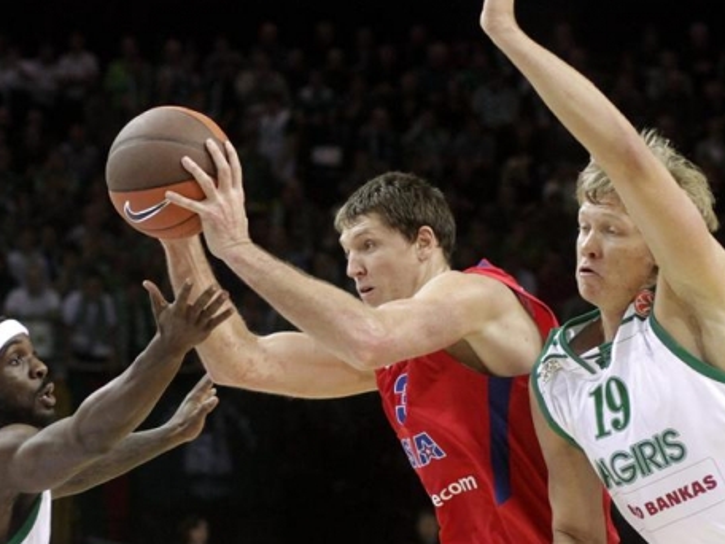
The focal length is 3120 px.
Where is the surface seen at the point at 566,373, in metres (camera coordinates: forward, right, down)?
(8.77, 0.57, 0.28)

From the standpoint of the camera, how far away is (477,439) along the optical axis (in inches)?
386

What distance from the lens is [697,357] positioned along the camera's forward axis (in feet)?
26.3

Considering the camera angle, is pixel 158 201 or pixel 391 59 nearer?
pixel 158 201

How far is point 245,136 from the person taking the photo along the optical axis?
30.5m

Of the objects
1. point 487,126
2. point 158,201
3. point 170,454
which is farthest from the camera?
point 487,126

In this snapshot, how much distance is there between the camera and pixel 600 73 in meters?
32.2

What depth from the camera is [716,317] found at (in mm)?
7920

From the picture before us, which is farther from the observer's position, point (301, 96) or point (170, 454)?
point (301, 96)

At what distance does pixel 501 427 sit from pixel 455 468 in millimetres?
195

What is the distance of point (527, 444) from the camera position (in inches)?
386

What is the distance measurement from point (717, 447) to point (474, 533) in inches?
75.7

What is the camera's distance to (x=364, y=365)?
8.75 m

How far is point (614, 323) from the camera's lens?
8721mm

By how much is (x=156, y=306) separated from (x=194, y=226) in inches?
13.4

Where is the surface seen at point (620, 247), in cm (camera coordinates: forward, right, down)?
(854, 71, -7)

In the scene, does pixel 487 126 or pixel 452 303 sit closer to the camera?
pixel 452 303

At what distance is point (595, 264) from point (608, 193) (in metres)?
0.20

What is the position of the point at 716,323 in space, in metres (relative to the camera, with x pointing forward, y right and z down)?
(7.92, 0.90, 0.13)

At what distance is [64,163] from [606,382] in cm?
2236

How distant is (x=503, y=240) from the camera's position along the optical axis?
89.9 feet

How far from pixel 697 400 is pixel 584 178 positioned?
1045mm

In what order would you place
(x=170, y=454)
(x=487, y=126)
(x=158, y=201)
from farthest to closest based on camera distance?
(x=487, y=126), (x=170, y=454), (x=158, y=201)
